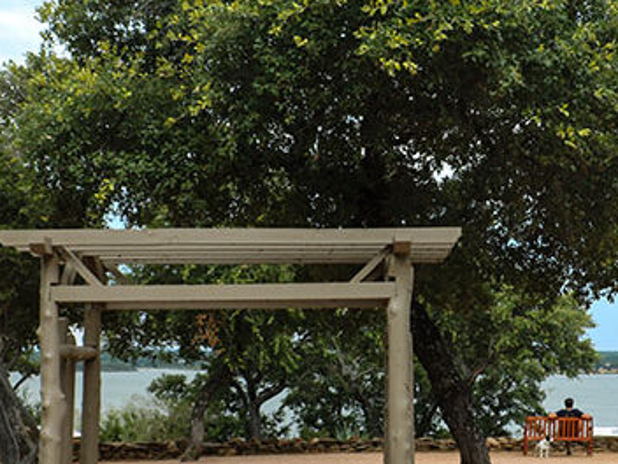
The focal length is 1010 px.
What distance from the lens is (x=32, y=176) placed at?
10.3 metres

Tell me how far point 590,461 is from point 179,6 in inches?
561

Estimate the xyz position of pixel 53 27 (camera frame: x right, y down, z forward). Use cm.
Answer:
(-273, -220, 1133)

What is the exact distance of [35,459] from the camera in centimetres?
1188

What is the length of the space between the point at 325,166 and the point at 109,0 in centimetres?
304

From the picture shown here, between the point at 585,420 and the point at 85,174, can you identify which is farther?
the point at 585,420

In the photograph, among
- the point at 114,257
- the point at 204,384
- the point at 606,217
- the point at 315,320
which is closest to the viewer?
the point at 114,257

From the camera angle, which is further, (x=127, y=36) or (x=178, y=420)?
(x=178, y=420)

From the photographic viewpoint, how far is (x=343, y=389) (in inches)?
1008

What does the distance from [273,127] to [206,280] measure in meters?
8.30

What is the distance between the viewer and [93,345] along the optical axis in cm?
859

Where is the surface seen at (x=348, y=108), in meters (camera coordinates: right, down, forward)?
(0.36, -1.10, 9.04)

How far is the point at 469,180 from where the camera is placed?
34.3 ft

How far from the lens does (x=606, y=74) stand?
8539mm

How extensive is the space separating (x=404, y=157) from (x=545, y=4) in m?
2.64

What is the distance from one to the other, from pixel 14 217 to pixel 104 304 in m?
2.15

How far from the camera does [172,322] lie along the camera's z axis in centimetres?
1720

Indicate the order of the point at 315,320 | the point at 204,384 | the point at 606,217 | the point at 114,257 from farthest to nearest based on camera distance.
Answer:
the point at 204,384 → the point at 315,320 → the point at 606,217 → the point at 114,257

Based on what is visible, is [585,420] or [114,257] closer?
[114,257]

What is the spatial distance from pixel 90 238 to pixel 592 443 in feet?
56.0

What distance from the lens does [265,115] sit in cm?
903

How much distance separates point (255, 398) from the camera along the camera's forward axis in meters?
23.7

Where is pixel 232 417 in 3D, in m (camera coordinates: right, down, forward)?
(-1.84, 4.52, 24.89)
